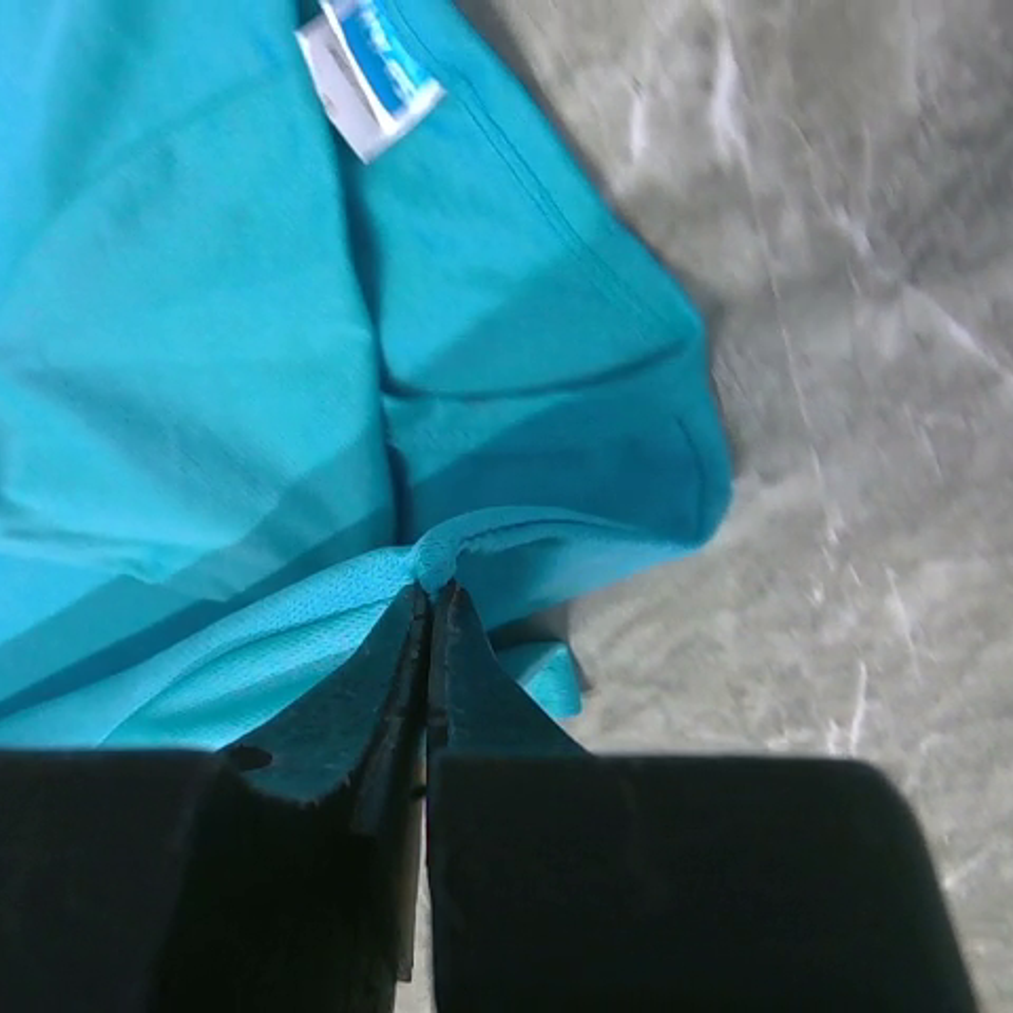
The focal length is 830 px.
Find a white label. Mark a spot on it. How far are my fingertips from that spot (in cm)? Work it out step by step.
Where the fingertips would meet: at (434, 605), depth ≈ 14.9 cm
White label: at (370, 64), depth ≈ 15.9 cm
Forward = object depth - fingertip depth = 15.9 - 14.9 = 1.0 cm
Right of the fingertips ≈ -1.3 cm
Down from the fingertips ≈ -10.3 cm
Distance = √(forward² + right² + down²) = √(1.0² + (-1.3)² + (-10.3)²) = 10.4 cm
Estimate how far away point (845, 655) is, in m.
0.203
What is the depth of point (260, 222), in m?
0.183
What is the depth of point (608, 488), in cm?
19.5
